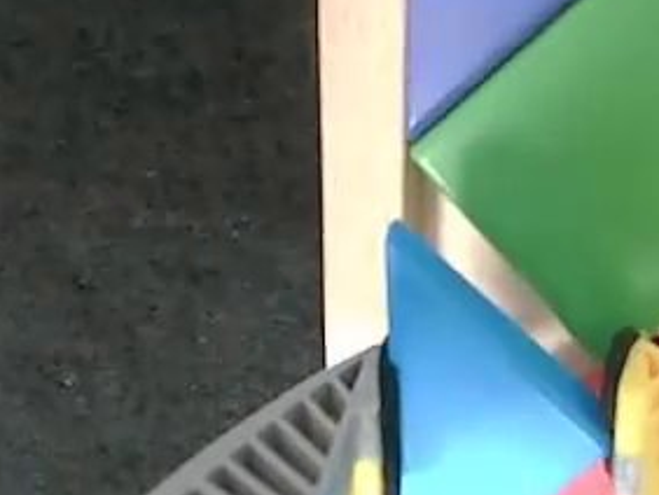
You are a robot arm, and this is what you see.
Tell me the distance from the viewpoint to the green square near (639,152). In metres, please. 0.114
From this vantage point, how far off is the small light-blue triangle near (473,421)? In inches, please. 4.5
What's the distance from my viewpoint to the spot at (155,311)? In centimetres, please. 14.6
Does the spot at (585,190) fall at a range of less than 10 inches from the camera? yep
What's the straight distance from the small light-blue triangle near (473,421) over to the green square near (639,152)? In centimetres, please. 3.5
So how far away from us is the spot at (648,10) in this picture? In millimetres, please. 109
